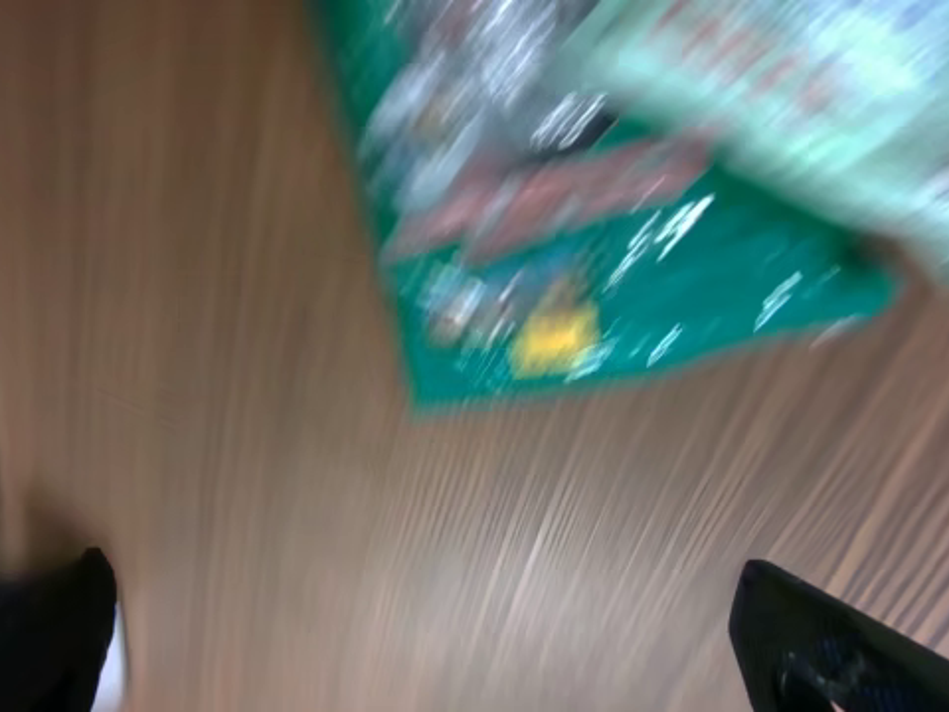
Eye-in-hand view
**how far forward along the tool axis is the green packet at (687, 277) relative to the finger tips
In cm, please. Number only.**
10.5

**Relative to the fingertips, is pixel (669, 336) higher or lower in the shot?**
higher

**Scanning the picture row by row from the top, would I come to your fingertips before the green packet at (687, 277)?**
no

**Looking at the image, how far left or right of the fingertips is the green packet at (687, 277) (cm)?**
right: 7.5

